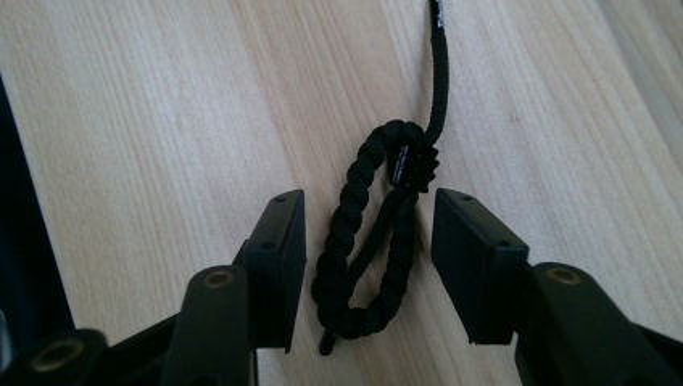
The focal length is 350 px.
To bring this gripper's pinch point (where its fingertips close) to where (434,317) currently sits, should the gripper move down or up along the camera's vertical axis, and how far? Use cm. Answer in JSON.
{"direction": "down", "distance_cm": 3.4}

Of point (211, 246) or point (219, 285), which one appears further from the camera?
point (211, 246)

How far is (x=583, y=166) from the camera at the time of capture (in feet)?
0.379

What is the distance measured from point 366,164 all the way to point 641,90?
3.81 inches

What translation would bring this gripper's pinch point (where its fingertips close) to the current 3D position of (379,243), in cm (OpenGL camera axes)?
(0.4, -1.0, -0.1)

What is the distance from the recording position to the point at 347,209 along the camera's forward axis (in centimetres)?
11.1

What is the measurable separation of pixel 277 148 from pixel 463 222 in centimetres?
6.5

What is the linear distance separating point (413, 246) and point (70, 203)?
0.115 metres

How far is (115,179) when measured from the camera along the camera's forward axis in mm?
117

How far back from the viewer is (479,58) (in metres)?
0.119

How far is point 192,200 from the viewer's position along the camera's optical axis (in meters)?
0.116

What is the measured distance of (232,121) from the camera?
0.118m

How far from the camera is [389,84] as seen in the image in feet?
0.387

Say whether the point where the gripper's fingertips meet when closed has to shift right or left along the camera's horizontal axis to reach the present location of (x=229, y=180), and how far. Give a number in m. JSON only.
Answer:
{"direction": "left", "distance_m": 0.046}

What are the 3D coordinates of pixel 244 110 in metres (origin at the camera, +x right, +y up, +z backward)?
(-0.033, 0.028, -0.118)

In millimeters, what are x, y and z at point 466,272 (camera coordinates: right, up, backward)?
(28, -18, -77)

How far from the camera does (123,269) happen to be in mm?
115

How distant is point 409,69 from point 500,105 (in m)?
0.033

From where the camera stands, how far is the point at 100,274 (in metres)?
0.115

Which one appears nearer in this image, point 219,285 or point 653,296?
point 219,285

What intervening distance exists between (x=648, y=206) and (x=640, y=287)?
2.6 centimetres

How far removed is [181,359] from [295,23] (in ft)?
0.356

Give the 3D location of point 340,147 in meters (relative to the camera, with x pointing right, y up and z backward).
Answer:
(0.000, 0.015, -0.116)

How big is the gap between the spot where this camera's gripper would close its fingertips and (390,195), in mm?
9
